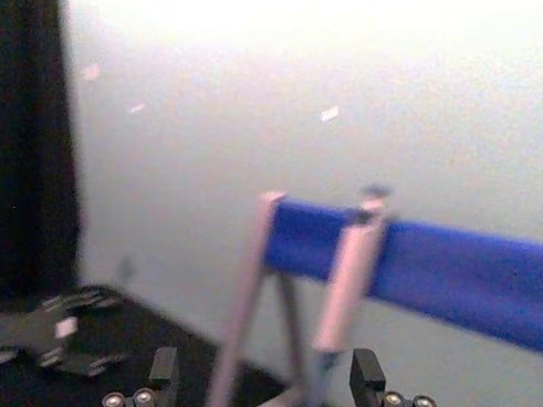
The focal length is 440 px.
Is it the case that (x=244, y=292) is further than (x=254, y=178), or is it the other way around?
(x=254, y=178)

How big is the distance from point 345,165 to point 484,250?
224 millimetres

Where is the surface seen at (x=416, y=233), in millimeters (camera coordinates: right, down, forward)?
(112, 24, 343)

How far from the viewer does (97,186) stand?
0.912 meters

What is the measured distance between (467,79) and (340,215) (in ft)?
0.572

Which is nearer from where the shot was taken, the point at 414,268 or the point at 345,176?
the point at 414,268

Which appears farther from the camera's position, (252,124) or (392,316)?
(252,124)

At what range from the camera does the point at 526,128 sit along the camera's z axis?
0.387 m

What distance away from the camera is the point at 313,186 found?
54.1cm

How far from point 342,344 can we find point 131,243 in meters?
0.602

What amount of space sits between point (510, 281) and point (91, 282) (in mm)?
900

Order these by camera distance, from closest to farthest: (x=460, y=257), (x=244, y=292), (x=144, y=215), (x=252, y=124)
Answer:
(x=460, y=257) → (x=244, y=292) → (x=252, y=124) → (x=144, y=215)

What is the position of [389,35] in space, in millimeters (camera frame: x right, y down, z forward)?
(121, -172, 462)

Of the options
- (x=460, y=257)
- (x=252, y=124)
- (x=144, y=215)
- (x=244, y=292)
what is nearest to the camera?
(x=460, y=257)

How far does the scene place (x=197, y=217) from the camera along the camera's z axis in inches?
27.47

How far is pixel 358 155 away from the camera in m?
0.496

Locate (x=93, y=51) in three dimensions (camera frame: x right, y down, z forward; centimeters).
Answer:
(-36.2, -30.9, 87.4)

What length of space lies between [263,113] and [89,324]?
461 mm

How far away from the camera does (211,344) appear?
67.7 cm

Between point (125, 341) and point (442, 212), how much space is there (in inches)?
19.80

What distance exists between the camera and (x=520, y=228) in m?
0.395

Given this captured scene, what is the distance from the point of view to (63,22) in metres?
0.937

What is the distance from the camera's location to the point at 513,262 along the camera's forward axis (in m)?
0.294
